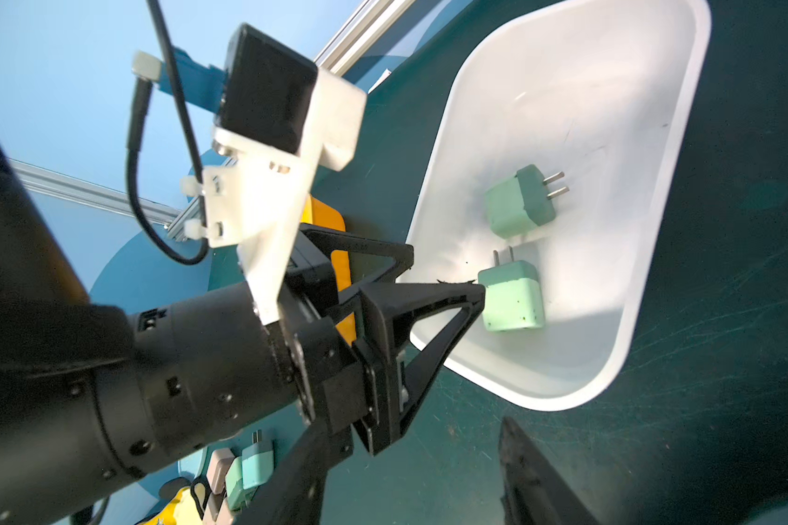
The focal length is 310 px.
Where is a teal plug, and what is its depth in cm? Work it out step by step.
Location: (519, 206)
Endpoints: (514, 175), (539, 225)
Size in pixels = sqrt((539 - 514)**2 + (225 - 175)**2) = 56 px
Physical size ~ 4.3 cm
Distance = focal length * physical size / size in pixels = 310 * 4.3 / 56 = 23.8 cm
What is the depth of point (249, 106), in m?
0.10
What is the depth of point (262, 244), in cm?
11.3
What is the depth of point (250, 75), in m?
0.10
